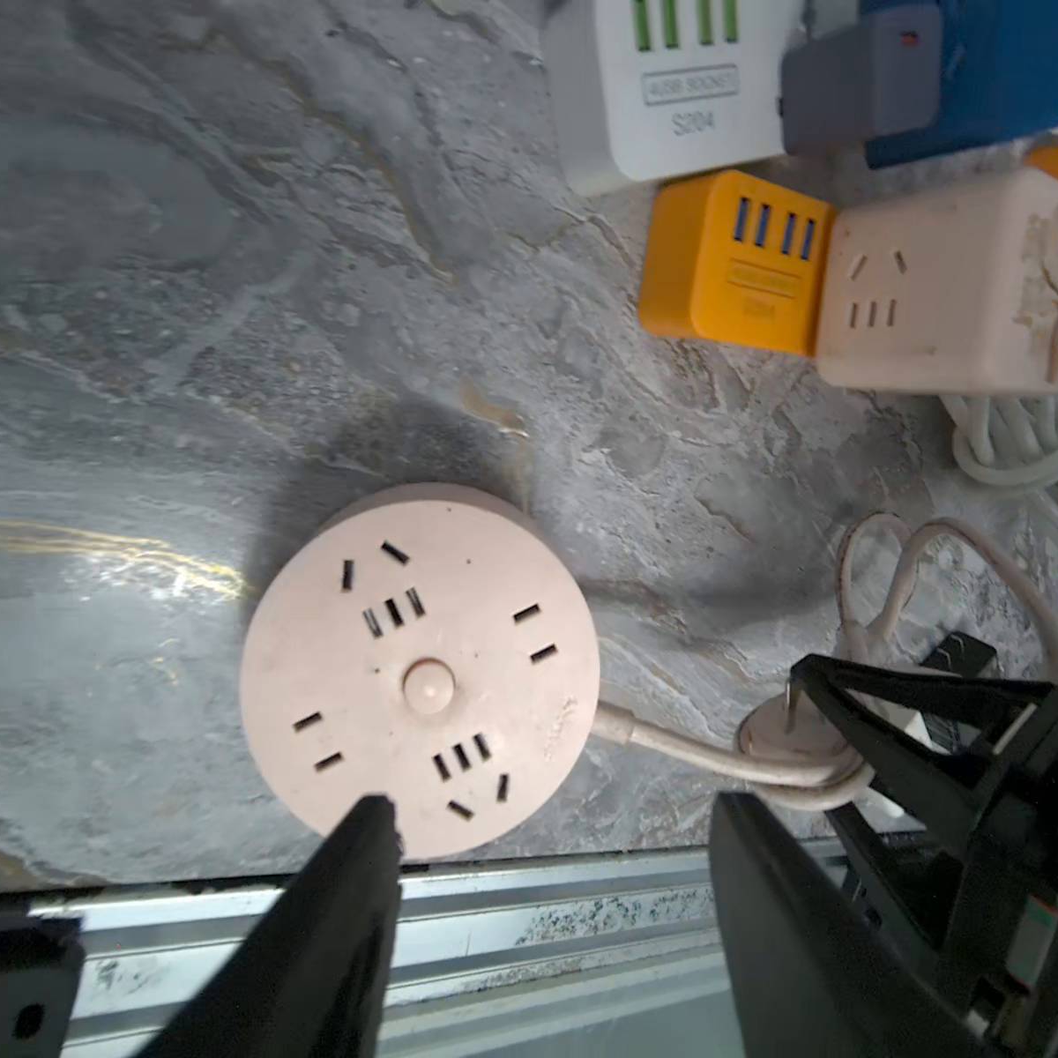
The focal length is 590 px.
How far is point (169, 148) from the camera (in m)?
0.145
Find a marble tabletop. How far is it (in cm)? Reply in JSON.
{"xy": [2, 365], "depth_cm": 14.1}
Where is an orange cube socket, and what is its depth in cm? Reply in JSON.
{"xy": [733, 255], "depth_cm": 19.1}
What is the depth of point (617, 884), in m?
0.291
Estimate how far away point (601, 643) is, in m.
0.247
